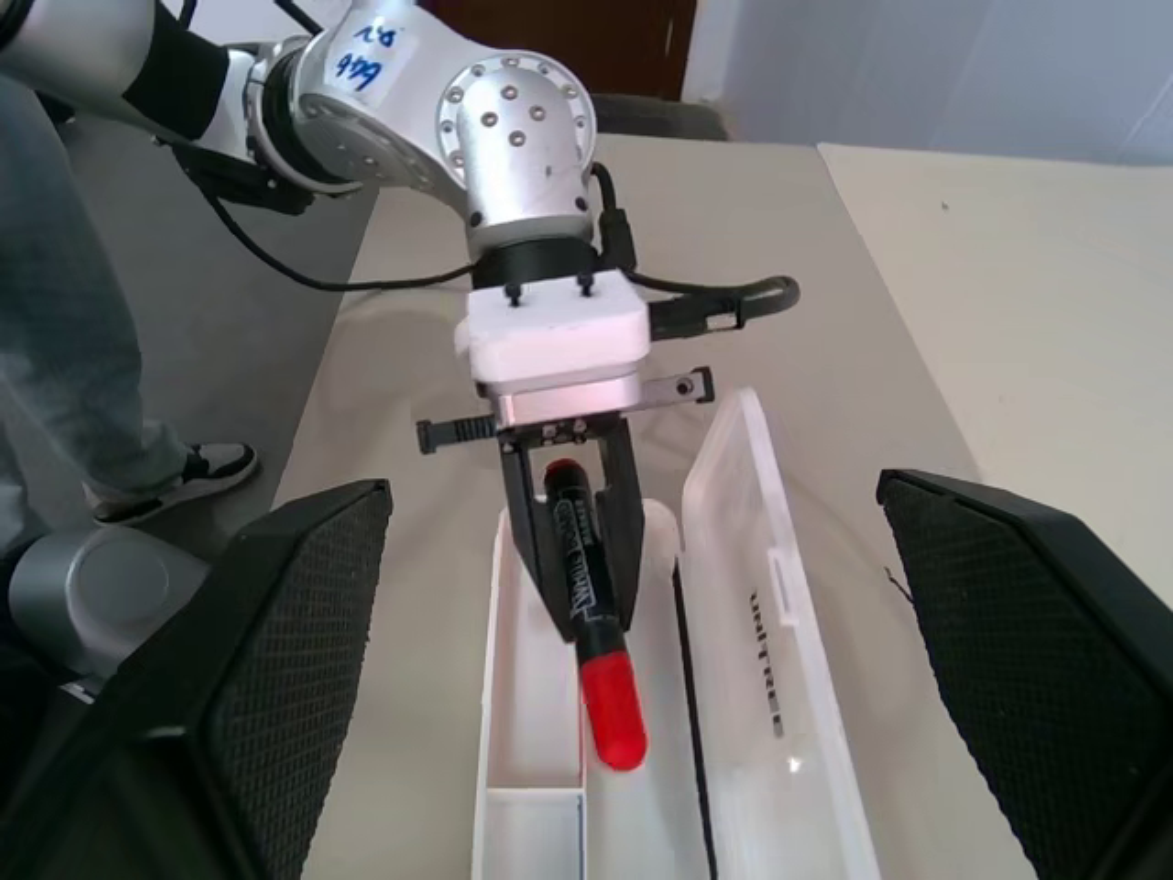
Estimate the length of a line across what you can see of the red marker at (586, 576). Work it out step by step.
Actual span ≈ 10.3 cm
Endpoints: (562, 460), (626, 771)
Span in pixels = √((626 - 562)² + (771 - 460)²) = 318 px
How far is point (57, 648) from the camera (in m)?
0.409
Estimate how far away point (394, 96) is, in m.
0.259
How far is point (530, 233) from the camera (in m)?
0.252
